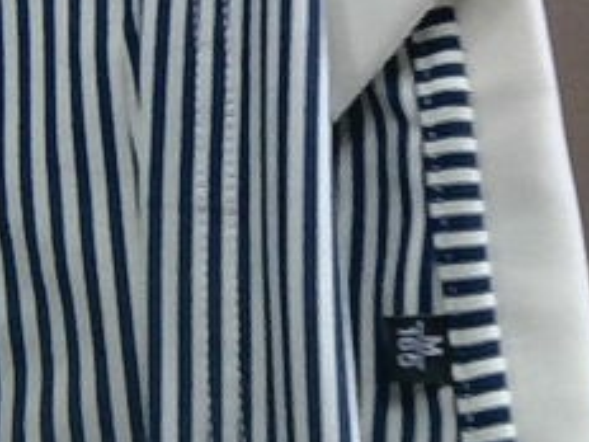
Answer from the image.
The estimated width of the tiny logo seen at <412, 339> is 1.4 centimetres.
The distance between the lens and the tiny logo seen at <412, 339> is 24.3 centimetres.
